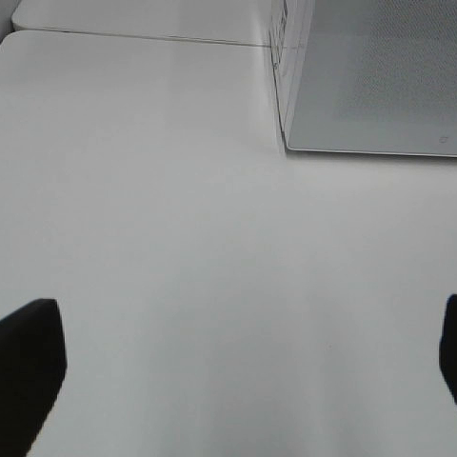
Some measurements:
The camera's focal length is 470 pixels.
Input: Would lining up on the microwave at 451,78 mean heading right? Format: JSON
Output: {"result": true}
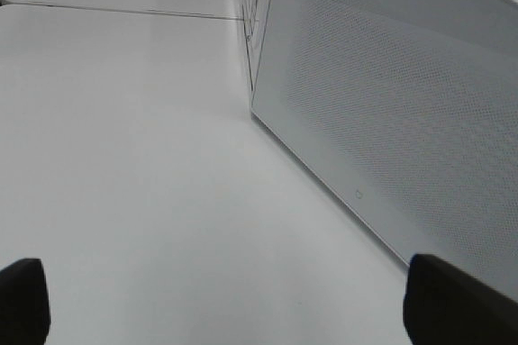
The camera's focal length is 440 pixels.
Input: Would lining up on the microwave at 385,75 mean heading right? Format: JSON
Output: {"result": true}
